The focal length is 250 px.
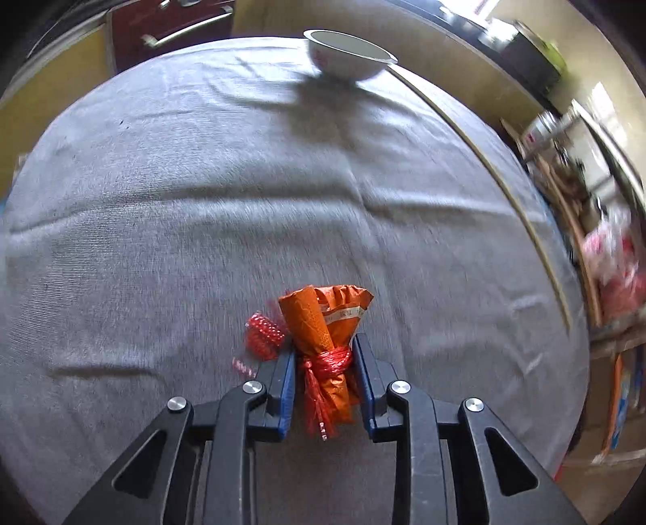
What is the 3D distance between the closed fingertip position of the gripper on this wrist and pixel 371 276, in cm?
5.3

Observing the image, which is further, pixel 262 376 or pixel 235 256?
pixel 235 256

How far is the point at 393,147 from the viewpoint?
0.211m

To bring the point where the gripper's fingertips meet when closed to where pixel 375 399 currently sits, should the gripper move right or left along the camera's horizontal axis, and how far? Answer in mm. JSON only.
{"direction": "right", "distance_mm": 18}

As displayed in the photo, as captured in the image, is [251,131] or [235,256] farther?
[251,131]

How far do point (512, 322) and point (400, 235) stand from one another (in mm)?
142

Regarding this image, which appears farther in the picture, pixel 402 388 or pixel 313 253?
pixel 313 253

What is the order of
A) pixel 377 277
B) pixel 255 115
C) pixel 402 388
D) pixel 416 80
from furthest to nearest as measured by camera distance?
pixel 416 80
pixel 255 115
pixel 377 277
pixel 402 388

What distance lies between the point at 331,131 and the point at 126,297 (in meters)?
0.206

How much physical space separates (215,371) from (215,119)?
0.198 m

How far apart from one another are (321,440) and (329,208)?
0.472 ft

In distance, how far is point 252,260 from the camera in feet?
0.453

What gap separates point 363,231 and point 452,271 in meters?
0.080

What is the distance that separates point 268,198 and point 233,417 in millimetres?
132

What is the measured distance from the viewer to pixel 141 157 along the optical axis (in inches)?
5.53

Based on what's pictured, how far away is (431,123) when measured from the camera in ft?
0.857

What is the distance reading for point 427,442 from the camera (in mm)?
52

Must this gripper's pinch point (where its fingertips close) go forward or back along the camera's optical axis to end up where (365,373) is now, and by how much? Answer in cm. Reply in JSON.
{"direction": "back", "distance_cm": 4.0}

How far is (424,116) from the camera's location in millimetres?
265

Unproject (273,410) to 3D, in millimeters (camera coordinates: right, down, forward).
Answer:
(-16, 44, 72)

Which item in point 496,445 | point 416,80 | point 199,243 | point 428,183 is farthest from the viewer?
point 416,80

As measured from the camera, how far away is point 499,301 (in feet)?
0.600

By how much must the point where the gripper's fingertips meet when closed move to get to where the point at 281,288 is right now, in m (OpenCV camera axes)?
(-0.023, -0.028, 0.007)

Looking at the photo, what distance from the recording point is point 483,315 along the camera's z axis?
172 millimetres

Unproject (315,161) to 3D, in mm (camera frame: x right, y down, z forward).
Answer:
(-5, -89, 176)

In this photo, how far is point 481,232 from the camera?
8.11 inches

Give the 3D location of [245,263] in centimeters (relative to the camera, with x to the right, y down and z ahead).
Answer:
(-4.4, -0.8, 13.6)
